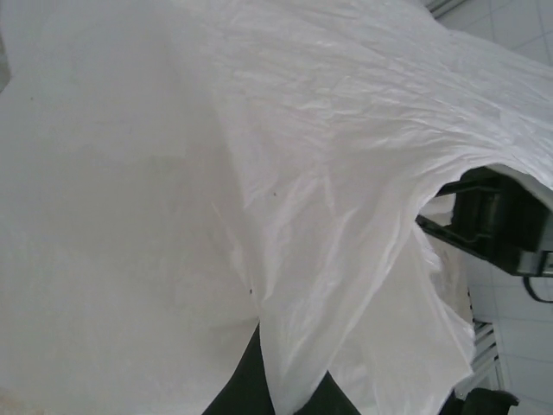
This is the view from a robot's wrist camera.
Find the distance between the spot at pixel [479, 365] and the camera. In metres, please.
0.71 metres

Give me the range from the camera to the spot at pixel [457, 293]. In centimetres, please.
70 centimetres

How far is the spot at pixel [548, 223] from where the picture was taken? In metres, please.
0.21 metres

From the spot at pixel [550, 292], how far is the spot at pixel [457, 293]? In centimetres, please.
18 centimetres

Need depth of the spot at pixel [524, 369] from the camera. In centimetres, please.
73 centimetres

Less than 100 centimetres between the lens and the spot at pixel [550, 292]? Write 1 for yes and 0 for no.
1

